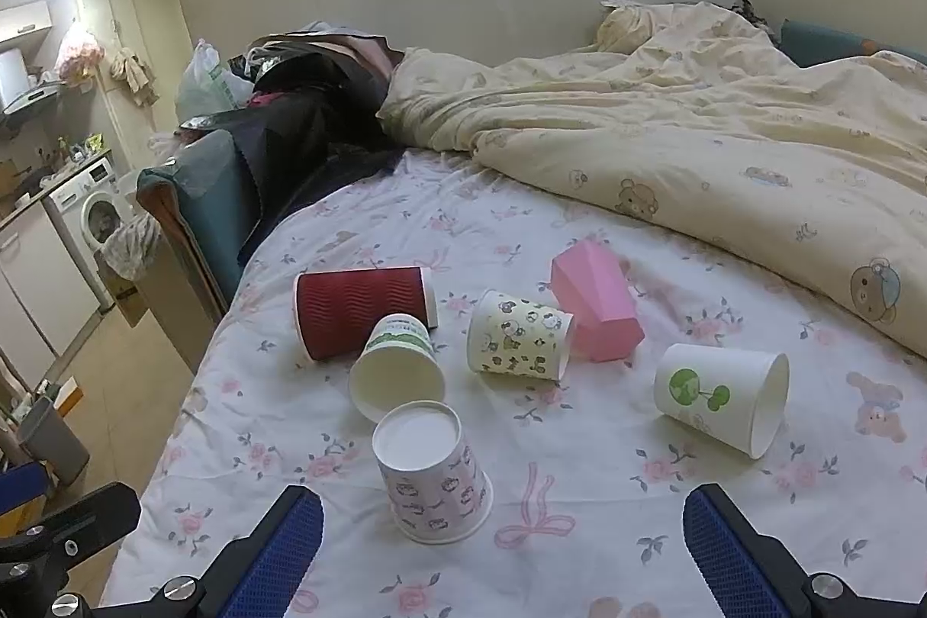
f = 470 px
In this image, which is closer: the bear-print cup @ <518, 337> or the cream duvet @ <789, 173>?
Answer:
bear-print cup
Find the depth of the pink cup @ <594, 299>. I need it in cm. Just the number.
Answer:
36.9
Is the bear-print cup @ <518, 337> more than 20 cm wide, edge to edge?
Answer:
no
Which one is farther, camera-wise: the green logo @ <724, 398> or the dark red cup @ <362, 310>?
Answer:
dark red cup
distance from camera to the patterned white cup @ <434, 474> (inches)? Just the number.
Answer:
9.8
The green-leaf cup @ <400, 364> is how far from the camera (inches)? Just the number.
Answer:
13.2
